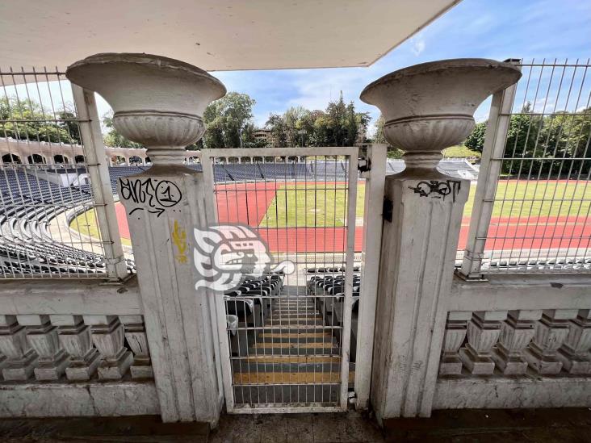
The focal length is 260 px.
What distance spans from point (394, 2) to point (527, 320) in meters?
3.13

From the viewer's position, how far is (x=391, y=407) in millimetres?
1930

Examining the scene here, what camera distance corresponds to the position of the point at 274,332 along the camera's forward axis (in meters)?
3.66

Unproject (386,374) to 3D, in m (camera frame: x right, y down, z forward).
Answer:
(0.67, 1.12, 1.88)

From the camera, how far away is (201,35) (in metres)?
3.28

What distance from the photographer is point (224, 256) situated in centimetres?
212

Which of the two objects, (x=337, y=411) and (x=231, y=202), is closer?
(x=337, y=411)

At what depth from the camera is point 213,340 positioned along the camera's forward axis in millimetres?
1941

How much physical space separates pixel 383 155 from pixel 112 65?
1614 mm

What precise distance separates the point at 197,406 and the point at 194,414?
9 centimetres

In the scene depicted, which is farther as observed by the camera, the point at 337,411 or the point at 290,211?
the point at 290,211

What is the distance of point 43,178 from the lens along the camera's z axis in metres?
1.95

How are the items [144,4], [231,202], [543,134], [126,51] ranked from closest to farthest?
1. [543,134]
2. [144,4]
3. [126,51]
4. [231,202]

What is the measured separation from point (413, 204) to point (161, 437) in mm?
2417

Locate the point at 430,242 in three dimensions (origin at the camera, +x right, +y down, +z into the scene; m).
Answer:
(0.86, 0.13, 1.63)

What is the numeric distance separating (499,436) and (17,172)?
3.78 m

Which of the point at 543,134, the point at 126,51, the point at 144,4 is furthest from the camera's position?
the point at 126,51

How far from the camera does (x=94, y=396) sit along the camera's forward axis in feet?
6.47

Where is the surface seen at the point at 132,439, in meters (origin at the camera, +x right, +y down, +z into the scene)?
(-1.19, 1.59, 1.87)

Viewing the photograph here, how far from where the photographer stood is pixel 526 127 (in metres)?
1.80

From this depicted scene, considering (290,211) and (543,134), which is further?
(290,211)

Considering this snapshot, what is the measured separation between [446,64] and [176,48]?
3868 millimetres

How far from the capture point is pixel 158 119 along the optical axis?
1.42m
